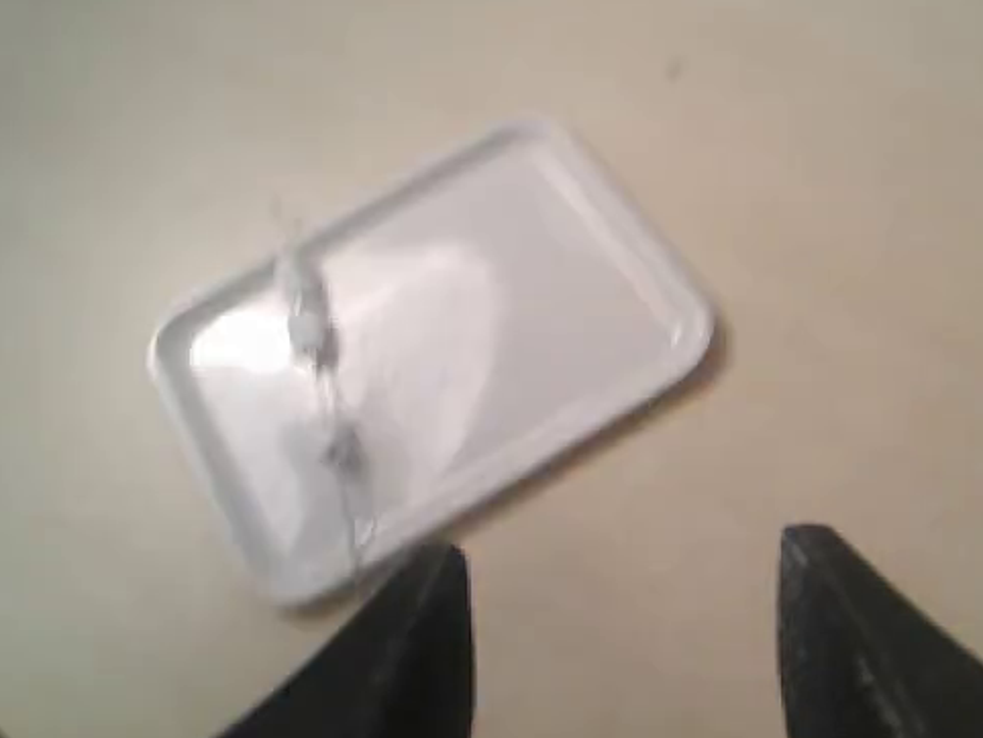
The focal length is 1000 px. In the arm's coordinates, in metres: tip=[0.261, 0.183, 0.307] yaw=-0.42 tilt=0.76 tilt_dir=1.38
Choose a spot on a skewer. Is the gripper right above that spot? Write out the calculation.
Skewer: pixel (353, 514)
Where the gripper would land: (767, 705)
Offset right in the image ~ -0.192 m
Offset up in the image ~ 0.085 m
Image right, in the arm's axes = (cos(yaw), sin(yaw)) = (cos(-0.42), sin(-0.42)) = (0.913, -0.408)
Image up, in the arm's axes = (-sin(yaw), cos(yaw)) = (0.408, 0.913)
Move = offset right * image right + offset up * image up = -0.192 * (0.913, -0.408) + 0.085 * (0.408, 0.913) = (-0.141, 0.156) m
Goal = tip + move = (0.261, 0.183) + (-0.141, 0.156) = (0.120, 0.339) m
Length of the move = sqrt((-0.141)**2 + 0.156**2) = 0.210 m
Lined up (within 0.02 m)? 0.210 >= 0.02, so no
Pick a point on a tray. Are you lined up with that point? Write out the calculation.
Tray: pixel (576, 298)
Where the gripper would land: (767, 705)
Offset right in the image ~ -0.087 m
Offset up in the image ~ 0.192 m
Image right, in the arm's axes = (cos(yaw), sin(yaw)) = (cos(-0.42), sin(-0.42)) = (0.913, -0.408)
Image up, in the arm's axes = (-sin(yaw), cos(yaw)) = (0.408, 0.913)
Move = offset right * image right + offset up * image up = -0.087 * (0.913, -0.408) + 0.192 * (0.408, 0.913) = (-0.001, 0.211) m
Goal = tip + move = (0.261, 0.183) + (-0.001, 0.211) = (0.260, 0.394) m
Length of the move = sqrt((-0.001)**2 + 0.211**2) = 0.211 m
Lined up (within 0.02 m)? 0.211 >= 0.02, so no
